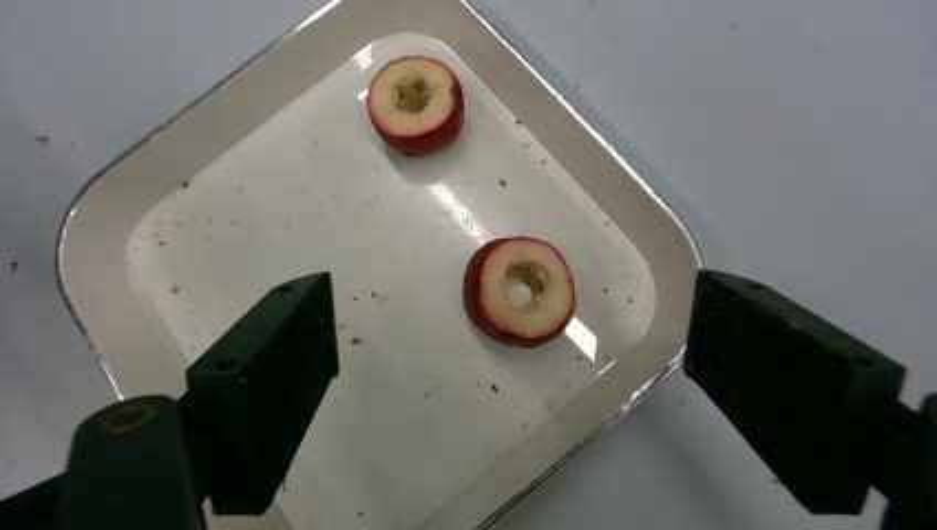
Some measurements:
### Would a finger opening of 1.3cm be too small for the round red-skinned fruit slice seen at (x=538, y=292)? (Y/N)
Y.

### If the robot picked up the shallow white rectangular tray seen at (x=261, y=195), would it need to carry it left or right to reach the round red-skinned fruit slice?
Right.

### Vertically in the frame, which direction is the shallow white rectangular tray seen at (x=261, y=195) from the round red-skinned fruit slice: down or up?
Up.

